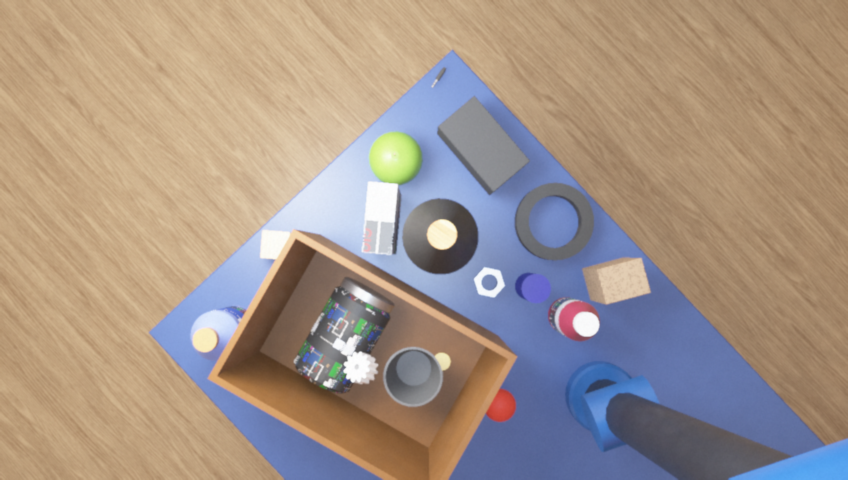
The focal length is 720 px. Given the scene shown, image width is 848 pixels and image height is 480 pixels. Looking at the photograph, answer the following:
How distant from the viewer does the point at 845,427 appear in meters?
1.656

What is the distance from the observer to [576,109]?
5.483ft

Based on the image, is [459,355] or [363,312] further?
[459,355]

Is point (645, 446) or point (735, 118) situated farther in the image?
point (735, 118)

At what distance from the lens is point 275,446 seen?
3.447 ft

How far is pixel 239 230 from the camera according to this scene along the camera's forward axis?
1.666 m

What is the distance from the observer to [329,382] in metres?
0.964

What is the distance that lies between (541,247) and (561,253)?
30 mm

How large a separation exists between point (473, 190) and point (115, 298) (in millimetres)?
1014

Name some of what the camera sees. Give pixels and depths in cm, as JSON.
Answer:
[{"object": "nut", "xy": [495, 288], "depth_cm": 103.5}]

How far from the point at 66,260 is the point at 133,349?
259 mm

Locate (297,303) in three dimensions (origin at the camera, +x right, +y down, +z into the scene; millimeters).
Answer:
(-185, 93, 1052)

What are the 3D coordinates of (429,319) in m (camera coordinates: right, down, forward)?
(0.008, 0.116, 1.051)

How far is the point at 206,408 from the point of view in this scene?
1.657 metres

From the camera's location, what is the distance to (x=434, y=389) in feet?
3.232

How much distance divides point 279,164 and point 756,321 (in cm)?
116.3

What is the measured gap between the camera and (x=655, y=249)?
166.4 centimetres
